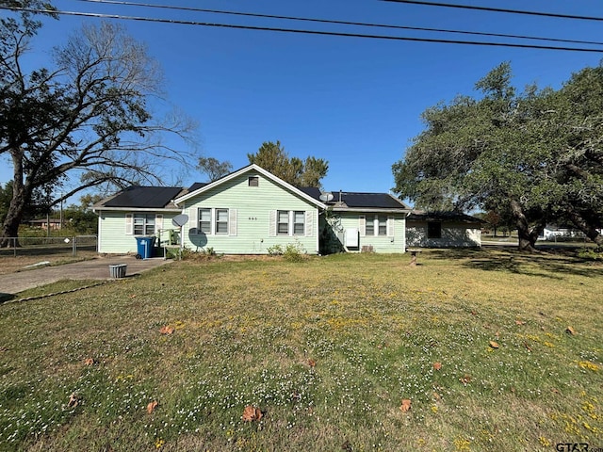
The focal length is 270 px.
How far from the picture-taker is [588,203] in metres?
11.9

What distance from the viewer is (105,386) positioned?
2.76 m

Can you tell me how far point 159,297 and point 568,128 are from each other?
1584 centimetres

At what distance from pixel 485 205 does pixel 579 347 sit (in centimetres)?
1893

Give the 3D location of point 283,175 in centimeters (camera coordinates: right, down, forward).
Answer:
(-247, -676, 3638)

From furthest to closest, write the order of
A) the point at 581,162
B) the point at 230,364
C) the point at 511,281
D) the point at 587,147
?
the point at 581,162, the point at 587,147, the point at 511,281, the point at 230,364

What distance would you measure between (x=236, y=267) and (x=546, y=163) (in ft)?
43.0

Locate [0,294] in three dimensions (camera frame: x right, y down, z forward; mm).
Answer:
(-7067, 1604, 6363)

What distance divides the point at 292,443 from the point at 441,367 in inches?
79.4

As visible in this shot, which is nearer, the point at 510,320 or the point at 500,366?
the point at 500,366

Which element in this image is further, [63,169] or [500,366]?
[63,169]

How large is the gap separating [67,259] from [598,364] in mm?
18433

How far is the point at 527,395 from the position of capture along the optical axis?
266cm

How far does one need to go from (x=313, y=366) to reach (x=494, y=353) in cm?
240

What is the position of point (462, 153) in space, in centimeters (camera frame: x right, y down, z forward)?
(903, -405, 1523)

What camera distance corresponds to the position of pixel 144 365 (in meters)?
3.16

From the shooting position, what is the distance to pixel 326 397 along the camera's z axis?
8.55 ft

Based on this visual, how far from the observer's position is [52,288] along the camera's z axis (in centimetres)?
705

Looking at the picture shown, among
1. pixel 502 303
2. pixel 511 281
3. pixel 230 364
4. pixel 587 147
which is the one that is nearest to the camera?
pixel 230 364

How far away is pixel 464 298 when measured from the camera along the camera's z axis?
21.1ft

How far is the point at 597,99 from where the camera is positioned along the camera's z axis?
13.4 m

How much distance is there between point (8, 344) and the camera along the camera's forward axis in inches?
146

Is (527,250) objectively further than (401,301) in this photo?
Yes
